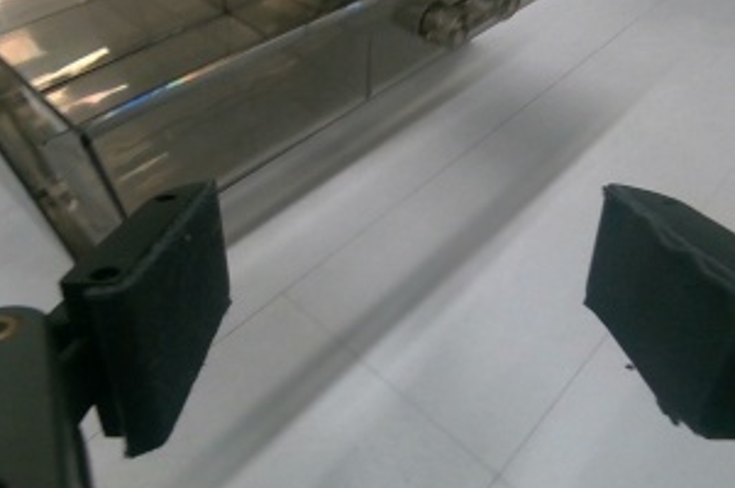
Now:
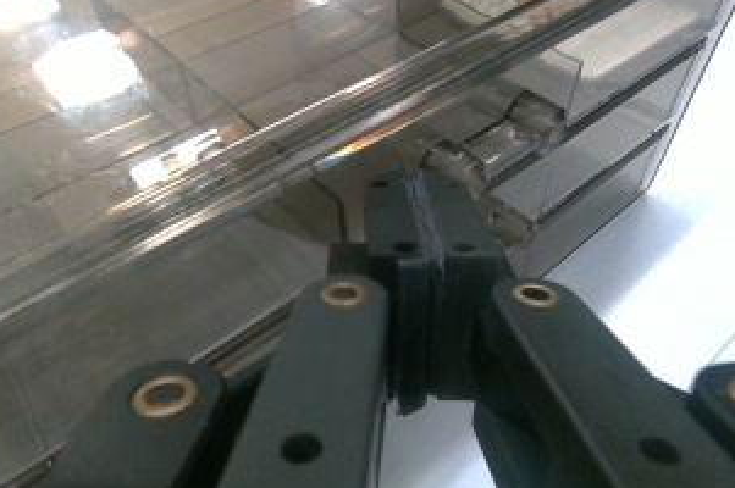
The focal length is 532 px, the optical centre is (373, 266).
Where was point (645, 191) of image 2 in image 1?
[470, 38]
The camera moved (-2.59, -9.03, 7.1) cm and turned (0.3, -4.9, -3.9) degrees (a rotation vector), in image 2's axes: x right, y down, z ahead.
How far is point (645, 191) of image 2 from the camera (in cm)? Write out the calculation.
In image 1: (470, 38)
Lens distortion: small
Without the rotation = (470, 38) rotated by (-0.3, 4.9, 3.9) degrees = (533, 45)
Shift in y = 45 - 191 = -146 px
Pixels from centre = 45 - 266 = -221 px
Depth = (focal length * move down - pixels from centre * move ahead) / shift = (532 * (-9.03) - (-221) * 7.1) / (-146) = (-4803.96 - (-1569.1)) / (-146) = -3234.86 / (-146) = 22.2 cm
